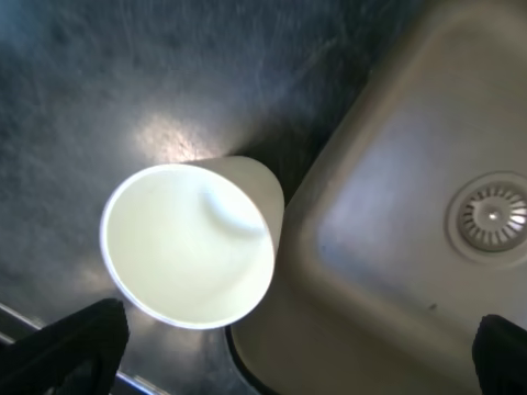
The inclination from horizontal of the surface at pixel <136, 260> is 77 degrees.
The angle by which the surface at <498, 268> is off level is 4 degrees.
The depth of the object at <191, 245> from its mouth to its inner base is 8cm.
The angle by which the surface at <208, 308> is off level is 85 degrees.
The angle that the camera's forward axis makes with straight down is 19 degrees.
